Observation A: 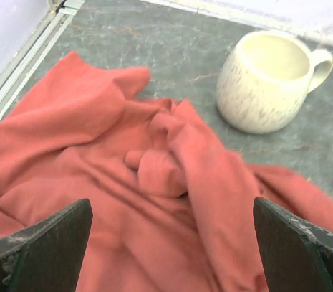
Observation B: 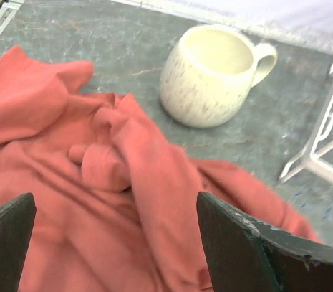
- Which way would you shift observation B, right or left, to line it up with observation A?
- Right.
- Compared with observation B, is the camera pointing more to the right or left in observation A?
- Left.
